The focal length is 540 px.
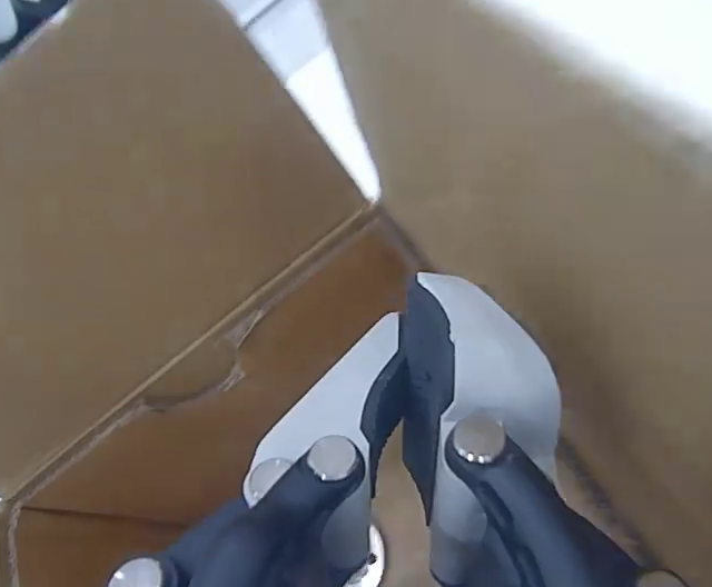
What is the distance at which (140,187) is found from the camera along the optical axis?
0.191 metres

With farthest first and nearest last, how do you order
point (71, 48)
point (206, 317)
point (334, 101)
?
point (334, 101), point (206, 317), point (71, 48)

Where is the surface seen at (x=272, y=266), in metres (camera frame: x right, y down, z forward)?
(-0.036, -0.011, 0.228)

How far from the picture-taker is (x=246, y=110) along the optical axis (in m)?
0.185

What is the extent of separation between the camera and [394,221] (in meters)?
0.222

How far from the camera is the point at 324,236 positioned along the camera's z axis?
22.7cm

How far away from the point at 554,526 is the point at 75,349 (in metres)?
0.209

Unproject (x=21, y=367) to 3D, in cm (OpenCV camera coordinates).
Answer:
(-13.4, 3.0, 22.2)

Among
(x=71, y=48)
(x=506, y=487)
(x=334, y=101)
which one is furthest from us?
(x=334, y=101)

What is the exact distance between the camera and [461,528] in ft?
0.278

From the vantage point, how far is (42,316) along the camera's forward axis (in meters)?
0.211

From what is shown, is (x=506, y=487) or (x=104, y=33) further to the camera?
(x=104, y=33)

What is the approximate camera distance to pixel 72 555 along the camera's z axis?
0.267m

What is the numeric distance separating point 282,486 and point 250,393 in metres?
0.192

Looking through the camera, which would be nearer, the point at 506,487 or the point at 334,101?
the point at 506,487

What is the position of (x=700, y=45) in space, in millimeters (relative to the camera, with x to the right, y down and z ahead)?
(247, -182, 361)

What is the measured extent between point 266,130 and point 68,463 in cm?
18.3

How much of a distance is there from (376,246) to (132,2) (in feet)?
0.395

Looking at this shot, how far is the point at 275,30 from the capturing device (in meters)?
1.834

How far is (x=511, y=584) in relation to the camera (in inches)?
2.92

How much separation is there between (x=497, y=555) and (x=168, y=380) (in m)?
0.201

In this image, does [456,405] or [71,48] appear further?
[71,48]

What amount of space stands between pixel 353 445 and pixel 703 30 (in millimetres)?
434
